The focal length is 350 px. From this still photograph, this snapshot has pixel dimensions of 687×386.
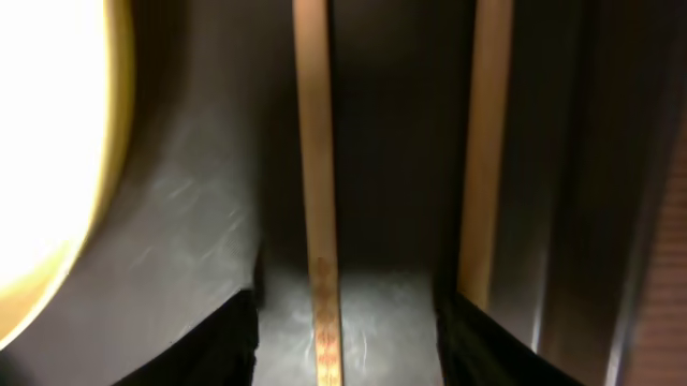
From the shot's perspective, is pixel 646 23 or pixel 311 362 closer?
pixel 646 23

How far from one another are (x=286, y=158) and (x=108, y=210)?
0.171 ft

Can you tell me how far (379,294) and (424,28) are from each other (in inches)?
2.82

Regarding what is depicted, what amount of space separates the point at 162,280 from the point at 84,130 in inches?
1.79

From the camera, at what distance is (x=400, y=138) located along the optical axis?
9.0 centimetres

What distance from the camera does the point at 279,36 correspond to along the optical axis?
0.08 m

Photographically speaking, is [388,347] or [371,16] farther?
[388,347]

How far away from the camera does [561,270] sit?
9.7cm

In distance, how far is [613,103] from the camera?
0.283 feet

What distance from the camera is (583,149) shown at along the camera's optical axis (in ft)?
0.29

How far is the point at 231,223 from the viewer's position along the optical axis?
0.10 m

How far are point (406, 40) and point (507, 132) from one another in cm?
3.5

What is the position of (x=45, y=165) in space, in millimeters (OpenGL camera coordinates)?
(-77, 7, -90)

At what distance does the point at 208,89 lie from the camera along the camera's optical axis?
0.09 m

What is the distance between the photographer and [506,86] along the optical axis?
0.09 m

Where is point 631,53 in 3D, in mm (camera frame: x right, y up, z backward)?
(70, 33, -83)

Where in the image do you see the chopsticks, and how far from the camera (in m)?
(311, 161), 0.089 m

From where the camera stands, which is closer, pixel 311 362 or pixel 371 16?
pixel 371 16
